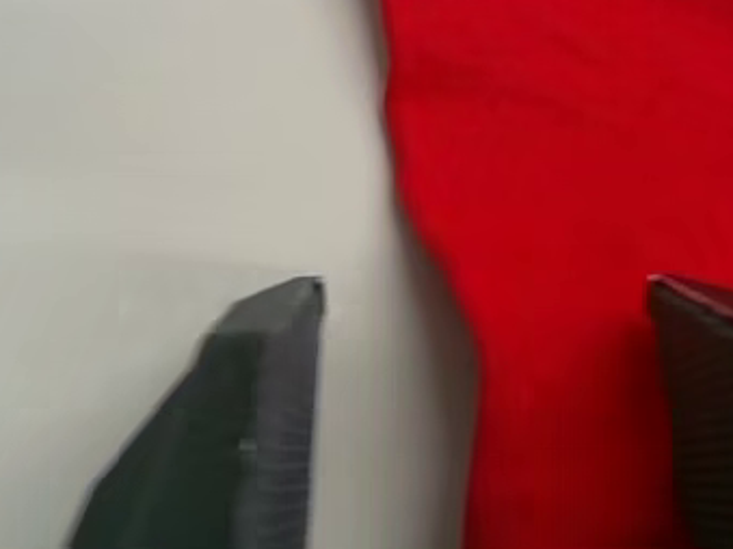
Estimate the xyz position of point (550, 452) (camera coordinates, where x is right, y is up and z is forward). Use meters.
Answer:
(0.018, -0.018, 0.085)

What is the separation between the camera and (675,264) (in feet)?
0.34

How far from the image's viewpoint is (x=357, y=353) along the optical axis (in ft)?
0.35

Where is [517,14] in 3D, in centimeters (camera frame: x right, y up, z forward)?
(2.1, 3.7, 11.7)

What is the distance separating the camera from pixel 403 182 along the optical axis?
11.2 centimetres

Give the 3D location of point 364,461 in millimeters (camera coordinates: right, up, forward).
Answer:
(0, -21, 99)

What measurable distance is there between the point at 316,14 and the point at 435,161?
0.130ft

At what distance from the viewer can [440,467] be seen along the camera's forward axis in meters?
0.10

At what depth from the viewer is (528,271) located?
0.323ft

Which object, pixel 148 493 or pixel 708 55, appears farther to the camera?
pixel 708 55

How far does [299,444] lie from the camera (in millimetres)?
79

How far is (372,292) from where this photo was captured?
0.364ft

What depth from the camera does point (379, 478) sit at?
0.10 m

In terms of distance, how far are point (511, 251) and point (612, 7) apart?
0.05 m

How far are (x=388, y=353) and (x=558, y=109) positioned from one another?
0.129ft

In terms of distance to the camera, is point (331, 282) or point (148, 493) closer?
point (148, 493)

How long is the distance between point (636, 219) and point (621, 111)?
0.056ft

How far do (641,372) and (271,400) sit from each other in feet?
0.14

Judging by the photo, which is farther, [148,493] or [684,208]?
[684,208]

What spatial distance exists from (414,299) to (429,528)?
29 millimetres

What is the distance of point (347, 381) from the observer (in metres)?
0.10
